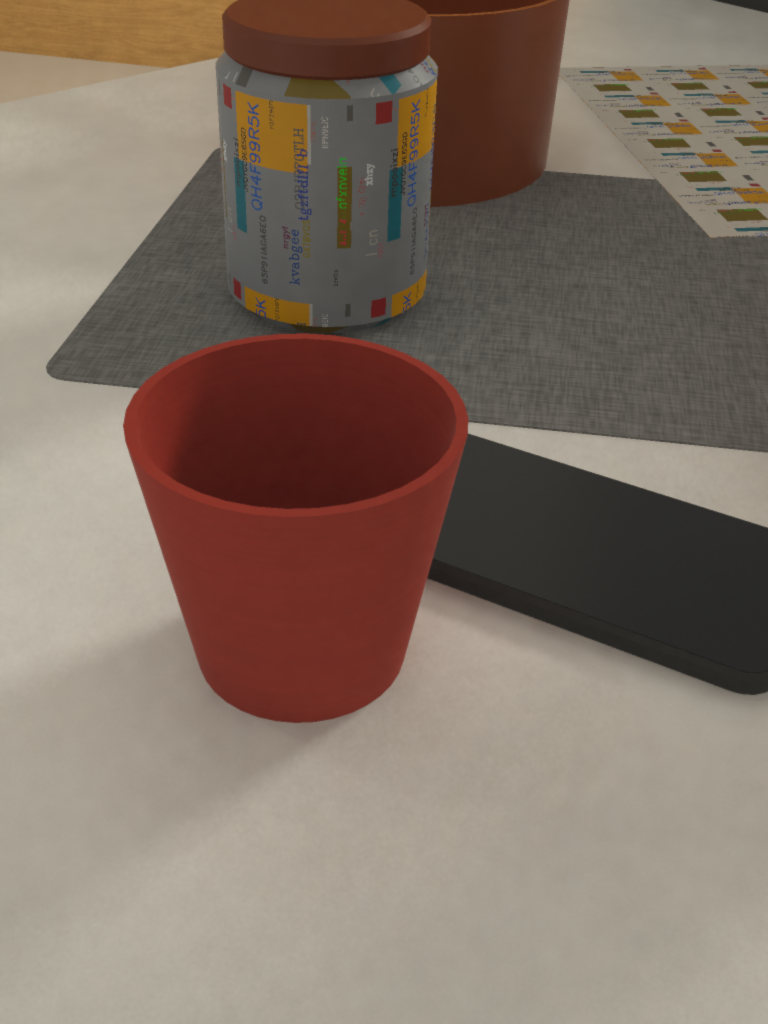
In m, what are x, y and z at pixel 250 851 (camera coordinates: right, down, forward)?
(-0.032, 0.082, 0.277)

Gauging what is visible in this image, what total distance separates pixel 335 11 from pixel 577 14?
1.871 feet

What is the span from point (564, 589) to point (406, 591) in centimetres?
7.3

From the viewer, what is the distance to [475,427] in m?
0.433

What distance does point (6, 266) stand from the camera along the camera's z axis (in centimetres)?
53.4

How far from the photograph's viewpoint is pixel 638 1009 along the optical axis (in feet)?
0.813

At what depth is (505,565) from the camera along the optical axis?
0.355 meters

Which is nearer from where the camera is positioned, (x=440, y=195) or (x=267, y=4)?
(x=267, y=4)

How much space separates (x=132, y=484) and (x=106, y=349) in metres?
0.097

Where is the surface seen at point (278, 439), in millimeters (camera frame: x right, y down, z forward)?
(-30, -21, 333)

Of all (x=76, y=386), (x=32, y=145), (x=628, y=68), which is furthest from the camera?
(x=628, y=68)

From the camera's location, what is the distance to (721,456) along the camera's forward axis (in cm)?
42.2

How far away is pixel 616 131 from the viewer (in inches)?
27.91

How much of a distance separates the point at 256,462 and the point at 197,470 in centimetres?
2.0

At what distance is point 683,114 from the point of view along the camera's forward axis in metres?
0.740

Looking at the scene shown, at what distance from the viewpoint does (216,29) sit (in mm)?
3452

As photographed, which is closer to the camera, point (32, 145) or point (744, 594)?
point (744, 594)
